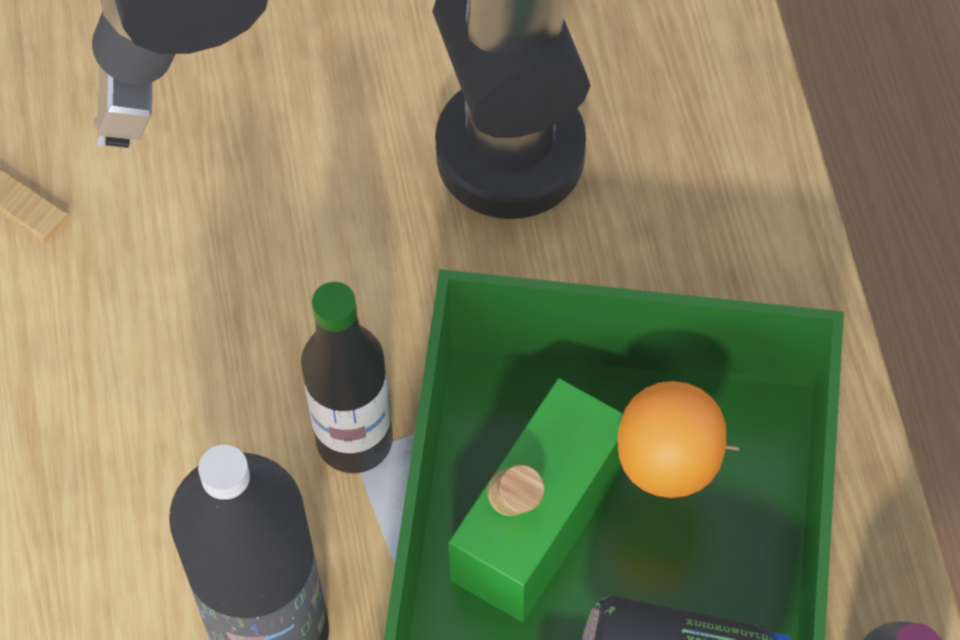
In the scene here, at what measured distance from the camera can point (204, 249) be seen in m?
1.81

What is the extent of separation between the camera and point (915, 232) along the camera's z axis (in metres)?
2.73

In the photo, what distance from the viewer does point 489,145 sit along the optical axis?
5.818ft

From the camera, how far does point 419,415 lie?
161.2cm

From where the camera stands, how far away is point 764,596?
65.77 inches

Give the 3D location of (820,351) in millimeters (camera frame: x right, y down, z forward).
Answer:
(257, 24, 1691)

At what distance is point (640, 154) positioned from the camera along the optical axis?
1.85m

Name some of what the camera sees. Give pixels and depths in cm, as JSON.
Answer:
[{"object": "bottle", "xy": [346, 384], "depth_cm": 158.9}]

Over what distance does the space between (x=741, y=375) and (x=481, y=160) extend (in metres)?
0.27

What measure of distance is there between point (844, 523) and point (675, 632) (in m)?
0.25

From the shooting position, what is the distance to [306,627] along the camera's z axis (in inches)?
62.05

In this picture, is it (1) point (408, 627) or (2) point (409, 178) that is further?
(2) point (409, 178)

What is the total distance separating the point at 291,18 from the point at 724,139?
0.38 m

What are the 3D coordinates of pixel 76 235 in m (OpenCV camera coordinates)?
(-0.327, -0.069, 1.819)

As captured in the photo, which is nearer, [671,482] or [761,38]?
[671,482]

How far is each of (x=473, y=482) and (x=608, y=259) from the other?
22.3cm

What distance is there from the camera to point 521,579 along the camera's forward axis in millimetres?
1593

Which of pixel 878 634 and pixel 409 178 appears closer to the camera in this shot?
pixel 878 634
